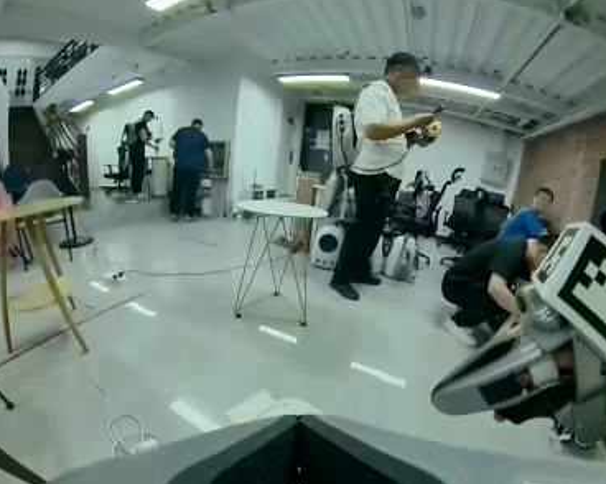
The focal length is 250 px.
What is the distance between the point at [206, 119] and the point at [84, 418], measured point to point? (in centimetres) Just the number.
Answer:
438.7
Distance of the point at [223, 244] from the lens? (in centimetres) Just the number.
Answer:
275.3
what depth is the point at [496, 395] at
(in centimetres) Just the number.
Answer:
14.5
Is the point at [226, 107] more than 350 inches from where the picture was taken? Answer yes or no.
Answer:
no
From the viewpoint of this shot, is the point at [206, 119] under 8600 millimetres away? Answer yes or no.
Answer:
yes
